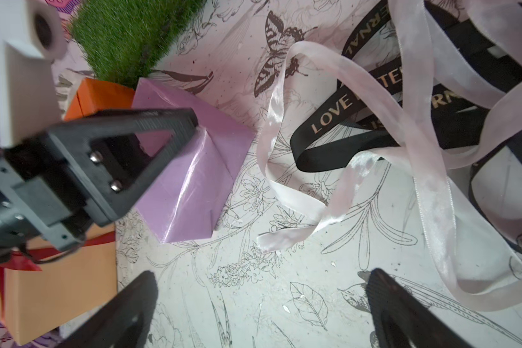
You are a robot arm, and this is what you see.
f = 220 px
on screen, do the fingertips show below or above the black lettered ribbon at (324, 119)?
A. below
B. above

A.

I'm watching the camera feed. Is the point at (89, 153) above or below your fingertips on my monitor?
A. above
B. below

A.

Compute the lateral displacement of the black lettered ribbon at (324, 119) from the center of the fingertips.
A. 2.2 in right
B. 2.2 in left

A.

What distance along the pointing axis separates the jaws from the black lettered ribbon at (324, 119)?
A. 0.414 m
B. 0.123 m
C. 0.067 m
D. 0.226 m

B.

